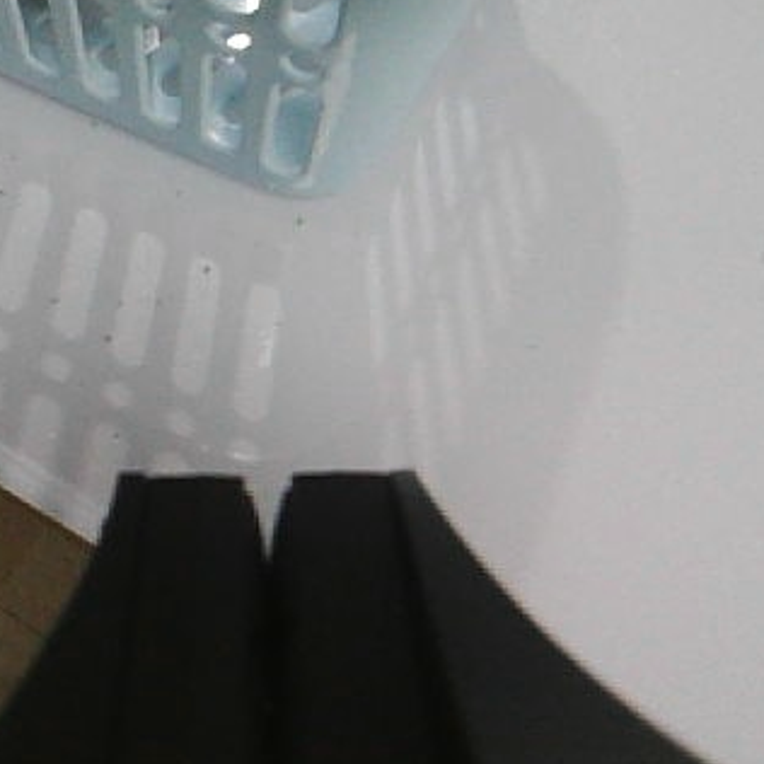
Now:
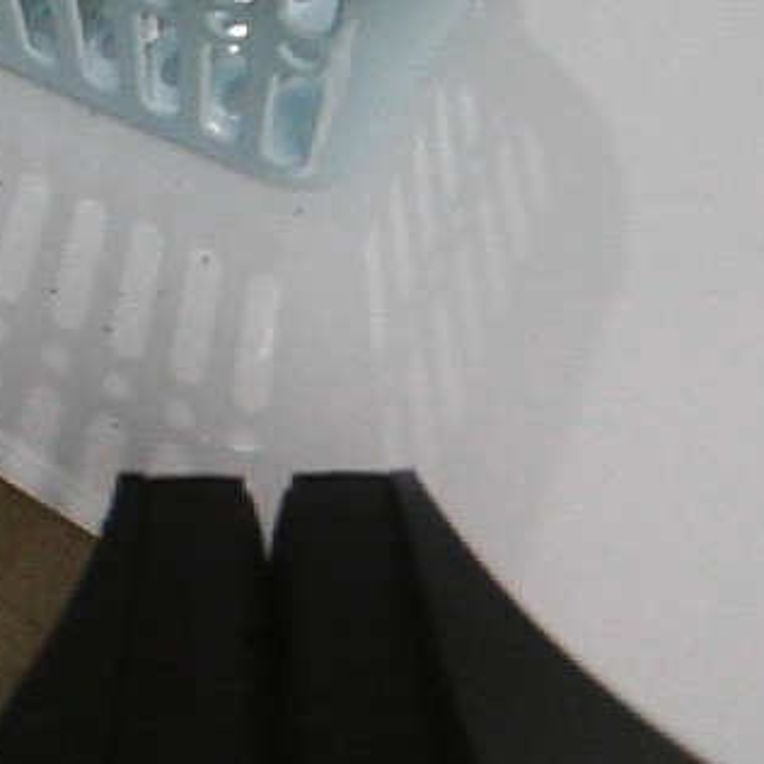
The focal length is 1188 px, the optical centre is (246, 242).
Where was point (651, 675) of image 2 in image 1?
[651, 686]
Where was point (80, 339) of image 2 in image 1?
[81, 349]
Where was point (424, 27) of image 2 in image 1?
[424, 39]
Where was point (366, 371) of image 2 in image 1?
[366, 381]
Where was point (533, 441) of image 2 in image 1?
[533, 451]
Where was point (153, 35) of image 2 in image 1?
[154, 45]
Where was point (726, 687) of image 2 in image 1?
[726, 699]
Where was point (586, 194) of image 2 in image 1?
[586, 204]
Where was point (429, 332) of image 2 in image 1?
[429, 342]
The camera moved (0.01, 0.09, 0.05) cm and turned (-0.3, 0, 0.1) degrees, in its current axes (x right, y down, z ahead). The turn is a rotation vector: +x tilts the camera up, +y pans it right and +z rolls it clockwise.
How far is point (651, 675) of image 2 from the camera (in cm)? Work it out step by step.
In image 1: (651, 686)
Lens distortion: small
Corrected for the turn = (651, 686) rotated by (0.3, 0, -0.1) degrees = (651, 678)
Parallax in y = 678 - 675 = 3 px, too small to triangulate
Depth by eye: about 32.1 cm
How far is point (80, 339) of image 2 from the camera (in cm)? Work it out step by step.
In image 1: (81, 349)
Lens distortion: small
Corrected for the turn = (81, 349) rotated by (0.3, 0, -0.1) degrees = (81, 343)
Parallax in y = 343 - 339 = 4 px, too small to triangulate
Depth by eye: about 34.7 cm
